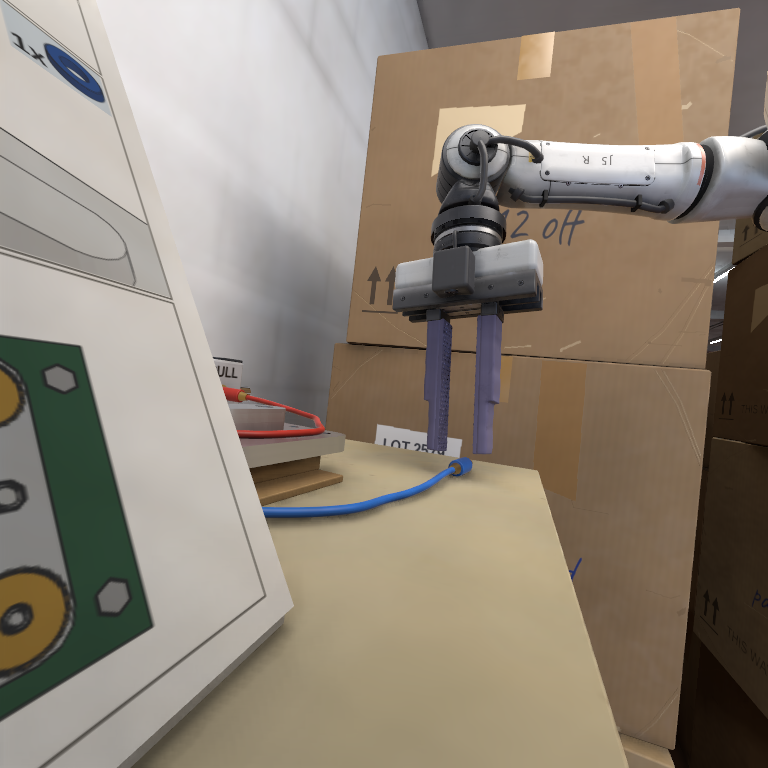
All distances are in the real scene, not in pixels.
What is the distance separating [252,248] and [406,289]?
2.132ft

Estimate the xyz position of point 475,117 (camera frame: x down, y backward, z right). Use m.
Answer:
(-0.425, -0.602, 0.146)

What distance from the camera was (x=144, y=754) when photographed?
2.59 inches

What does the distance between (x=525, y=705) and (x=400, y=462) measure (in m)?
0.28

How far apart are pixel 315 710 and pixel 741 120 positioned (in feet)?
11.04

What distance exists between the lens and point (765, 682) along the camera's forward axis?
0.64m

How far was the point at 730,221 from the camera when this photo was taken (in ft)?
10.74

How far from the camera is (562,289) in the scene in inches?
21.96

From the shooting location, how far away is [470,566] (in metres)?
0.15

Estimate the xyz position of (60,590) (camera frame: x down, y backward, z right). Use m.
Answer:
(0.033, -0.061, -0.052)

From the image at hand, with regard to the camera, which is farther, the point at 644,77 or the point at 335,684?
the point at 644,77

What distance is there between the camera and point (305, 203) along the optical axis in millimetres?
1054

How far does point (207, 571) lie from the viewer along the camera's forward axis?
0.281 feet

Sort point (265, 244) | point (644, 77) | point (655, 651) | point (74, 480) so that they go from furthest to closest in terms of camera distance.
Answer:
point (265, 244)
point (644, 77)
point (655, 651)
point (74, 480)

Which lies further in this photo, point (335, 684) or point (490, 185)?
point (490, 185)

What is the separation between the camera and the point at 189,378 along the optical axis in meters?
0.11

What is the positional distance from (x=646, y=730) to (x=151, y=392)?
2.406 feet

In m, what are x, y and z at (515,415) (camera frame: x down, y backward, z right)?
(0.047, -0.566, 0.197)

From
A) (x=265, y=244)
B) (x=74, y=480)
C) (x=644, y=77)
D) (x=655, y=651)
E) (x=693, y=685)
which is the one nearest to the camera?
(x=74, y=480)

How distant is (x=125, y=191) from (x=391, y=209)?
0.57 metres

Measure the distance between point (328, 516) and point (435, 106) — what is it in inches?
26.95

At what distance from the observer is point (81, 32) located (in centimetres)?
12.9

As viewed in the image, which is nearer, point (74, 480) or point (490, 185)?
point (74, 480)
